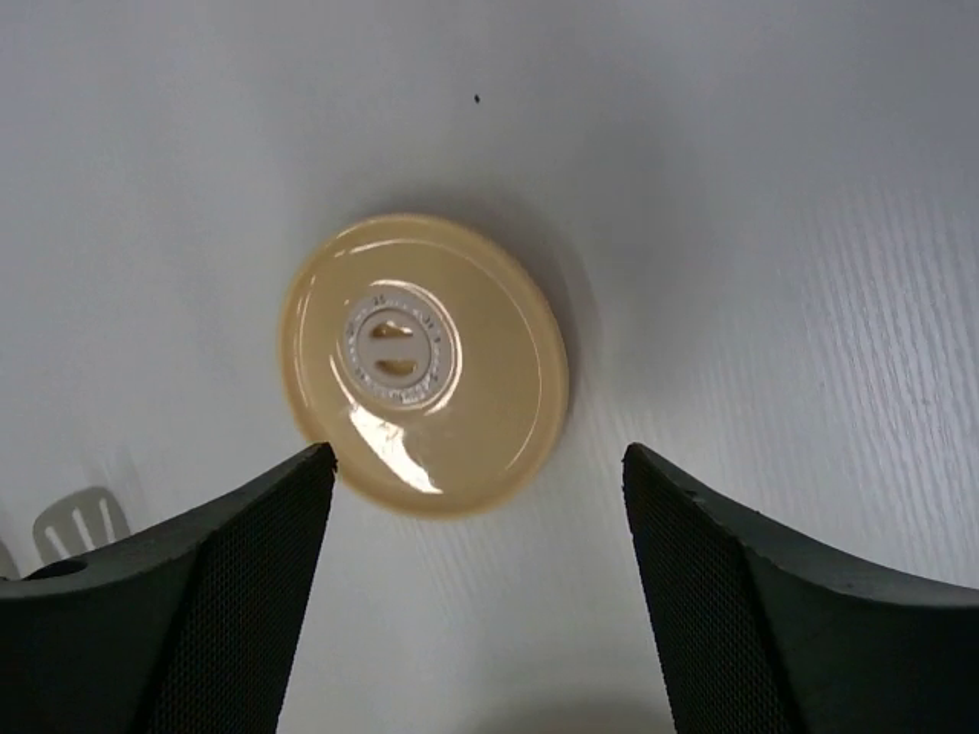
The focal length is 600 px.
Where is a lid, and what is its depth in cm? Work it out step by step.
Position in the image: (422, 347)
Edge pixels: (323, 245), (524, 483)
Apparent size = sqrt((524 - 323)^2 + (483 - 245)^2) = 312 px
Real size: about 11.8 cm
Depth = focal length * real size / apparent size = 600 * 11.8 / 312 = 22.7 cm
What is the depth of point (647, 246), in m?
0.201
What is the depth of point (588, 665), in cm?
24.6
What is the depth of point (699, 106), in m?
0.186
